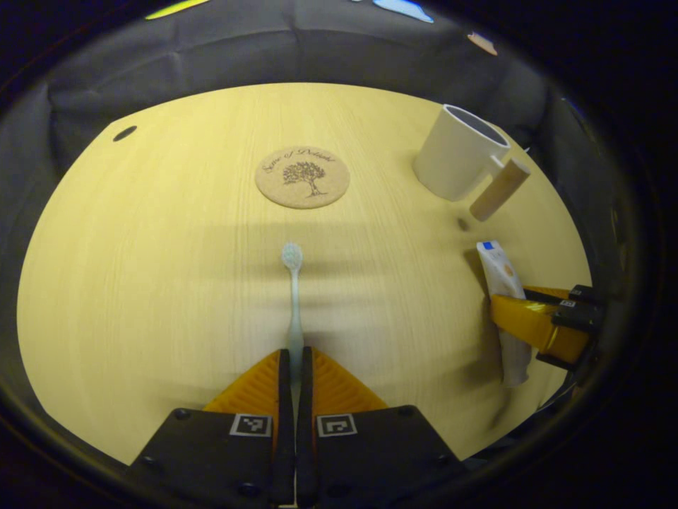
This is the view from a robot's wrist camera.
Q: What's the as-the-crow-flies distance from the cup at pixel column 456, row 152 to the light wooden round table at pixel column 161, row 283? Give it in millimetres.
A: It's about 287 mm.
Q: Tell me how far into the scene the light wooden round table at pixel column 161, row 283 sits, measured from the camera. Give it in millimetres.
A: I'd say 133 mm.
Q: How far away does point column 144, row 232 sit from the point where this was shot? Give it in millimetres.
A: It's about 146 mm away.
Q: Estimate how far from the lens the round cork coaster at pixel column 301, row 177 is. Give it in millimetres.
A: Around 200 mm.
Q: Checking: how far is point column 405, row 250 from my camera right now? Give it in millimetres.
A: It's 188 mm away.
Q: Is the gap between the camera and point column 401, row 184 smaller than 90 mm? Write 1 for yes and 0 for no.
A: 0
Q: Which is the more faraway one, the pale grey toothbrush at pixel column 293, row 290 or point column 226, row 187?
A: Looks like point column 226, row 187.
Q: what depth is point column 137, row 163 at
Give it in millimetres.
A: I'd estimate 181 mm.
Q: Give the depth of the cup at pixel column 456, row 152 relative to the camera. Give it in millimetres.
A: About 174 mm from the camera.
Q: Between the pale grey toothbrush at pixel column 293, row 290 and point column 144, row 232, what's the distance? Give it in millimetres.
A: The distance is about 150 mm.
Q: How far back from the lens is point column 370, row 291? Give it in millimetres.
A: Close to 165 mm.
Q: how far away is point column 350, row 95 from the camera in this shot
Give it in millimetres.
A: Depth: 358 mm.
